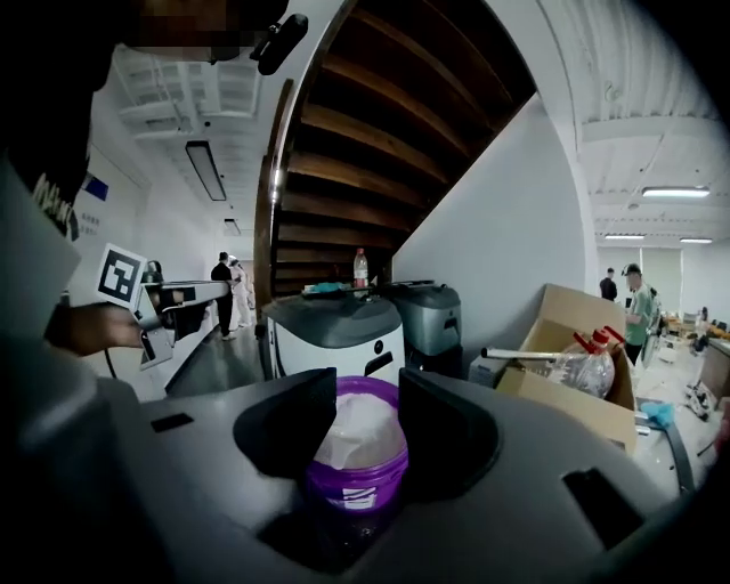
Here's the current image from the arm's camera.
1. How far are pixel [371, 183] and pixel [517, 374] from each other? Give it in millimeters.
1280mm
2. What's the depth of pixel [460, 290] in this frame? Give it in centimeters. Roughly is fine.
130cm
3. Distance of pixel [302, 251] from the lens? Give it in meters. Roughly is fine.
1.51m
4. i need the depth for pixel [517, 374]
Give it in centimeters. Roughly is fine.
45cm
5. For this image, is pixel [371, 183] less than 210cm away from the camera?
Yes
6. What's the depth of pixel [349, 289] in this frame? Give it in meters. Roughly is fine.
0.69m
